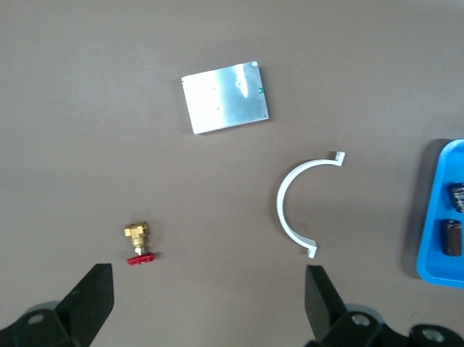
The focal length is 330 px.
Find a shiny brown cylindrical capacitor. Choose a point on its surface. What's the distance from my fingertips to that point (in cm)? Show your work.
Where the fingertips would meet: pixel (209, 282), depth ~ 16.4 cm
Shiny brown cylindrical capacitor: pixel (452, 242), depth ~ 57.3 cm
Forward = object depth - fingertip depth = 57.3 - 16.4 = 40.9 cm
Right of the fingertips ~ 40.4 cm
Down from the fingertips ~ 8.4 cm
Total distance = sqrt(forward**2 + right**2 + down**2) = sqrt(40.9**2 + 40.4**2 + 8.4**2) = 58.1 cm
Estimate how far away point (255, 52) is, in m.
0.58
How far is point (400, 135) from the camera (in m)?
0.58
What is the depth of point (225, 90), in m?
0.55
